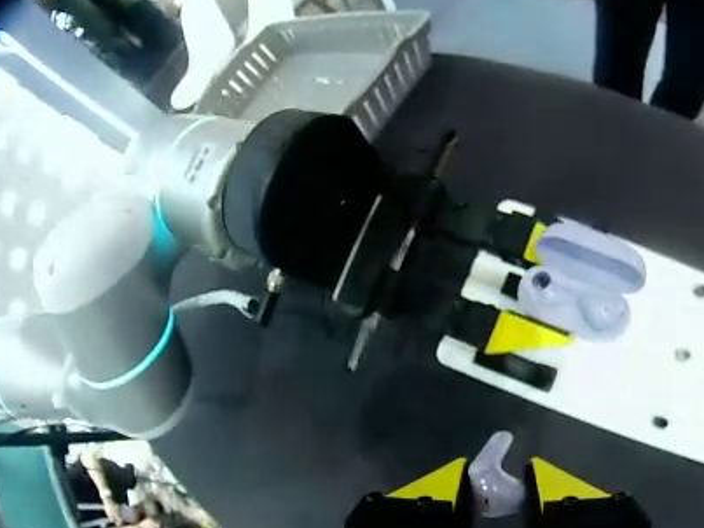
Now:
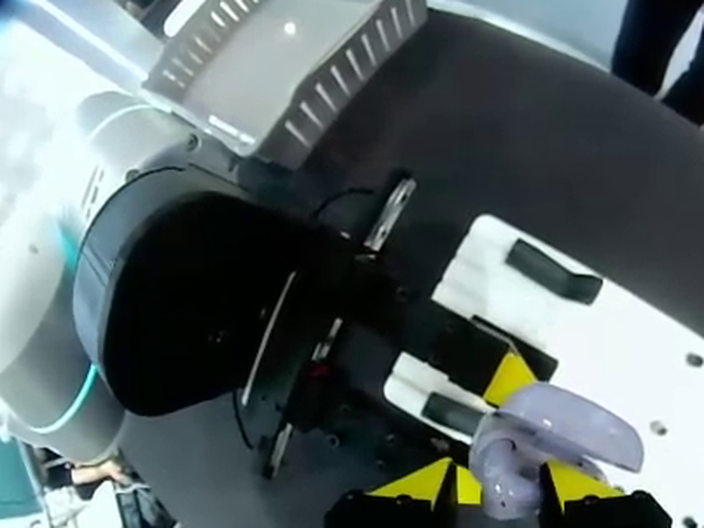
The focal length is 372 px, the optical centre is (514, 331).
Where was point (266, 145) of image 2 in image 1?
hidden
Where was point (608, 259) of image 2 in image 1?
[616, 222]
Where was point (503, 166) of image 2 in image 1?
[515, 164]
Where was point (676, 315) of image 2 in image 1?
[678, 258]
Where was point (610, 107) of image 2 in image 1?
[592, 108]
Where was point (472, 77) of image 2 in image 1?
[478, 102]
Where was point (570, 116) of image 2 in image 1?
[561, 119]
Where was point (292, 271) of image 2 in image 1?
[379, 197]
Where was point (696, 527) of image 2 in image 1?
out of view
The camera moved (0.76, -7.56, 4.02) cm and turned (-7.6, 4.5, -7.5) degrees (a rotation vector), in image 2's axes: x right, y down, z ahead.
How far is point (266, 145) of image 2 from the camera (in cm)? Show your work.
Match in image 1: hidden, so can't triangulate
Depth ≈ 20.6 cm
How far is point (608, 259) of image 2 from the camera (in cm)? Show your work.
Match in image 1: (616, 222)
Lens distortion: too large to triangulate
Depth ≈ 26.9 cm
